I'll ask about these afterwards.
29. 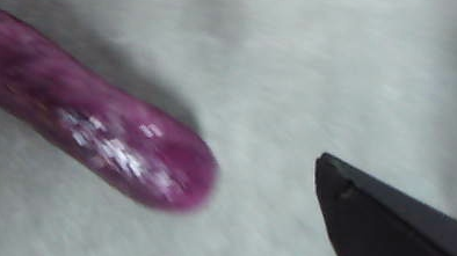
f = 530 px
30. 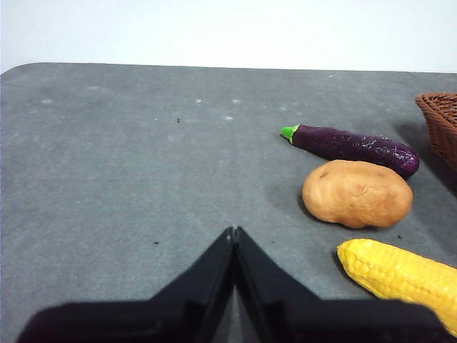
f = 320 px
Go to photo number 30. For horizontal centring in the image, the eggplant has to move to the left.
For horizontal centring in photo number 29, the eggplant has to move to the right.
